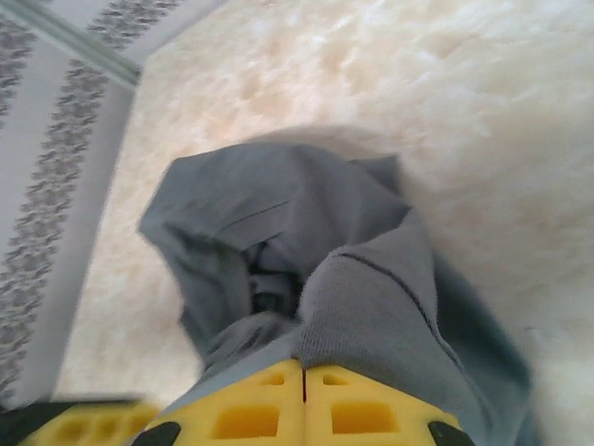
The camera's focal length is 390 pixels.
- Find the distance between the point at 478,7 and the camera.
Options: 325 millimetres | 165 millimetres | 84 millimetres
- 325 millimetres
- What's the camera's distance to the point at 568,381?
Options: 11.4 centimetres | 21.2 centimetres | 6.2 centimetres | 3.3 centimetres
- 21.2 centimetres
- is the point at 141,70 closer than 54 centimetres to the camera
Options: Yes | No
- No
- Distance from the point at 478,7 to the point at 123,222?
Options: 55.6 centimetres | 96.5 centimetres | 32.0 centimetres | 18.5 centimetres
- 55.6 centimetres
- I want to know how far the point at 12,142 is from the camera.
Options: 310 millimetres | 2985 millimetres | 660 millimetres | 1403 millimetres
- 660 millimetres
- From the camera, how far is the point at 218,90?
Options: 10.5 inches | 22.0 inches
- 22.0 inches
